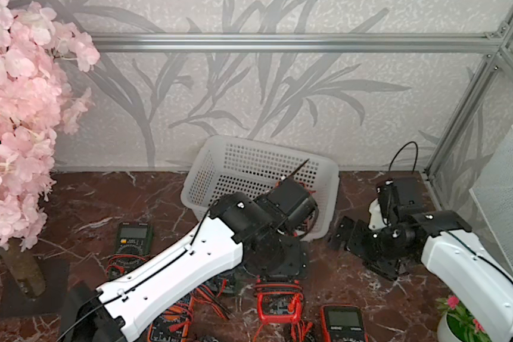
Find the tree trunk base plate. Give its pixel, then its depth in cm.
(53, 298), 97.7 cm
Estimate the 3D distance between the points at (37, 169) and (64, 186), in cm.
55.5
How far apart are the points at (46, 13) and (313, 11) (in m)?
0.576
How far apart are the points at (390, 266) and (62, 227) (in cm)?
76.8
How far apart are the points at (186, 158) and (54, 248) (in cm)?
43.2
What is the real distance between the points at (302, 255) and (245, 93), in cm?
52.0
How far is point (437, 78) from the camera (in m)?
1.061
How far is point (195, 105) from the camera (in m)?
1.116
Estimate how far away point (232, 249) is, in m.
0.540
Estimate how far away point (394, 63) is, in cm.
103.3
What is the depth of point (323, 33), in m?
0.972
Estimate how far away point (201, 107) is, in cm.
112.9
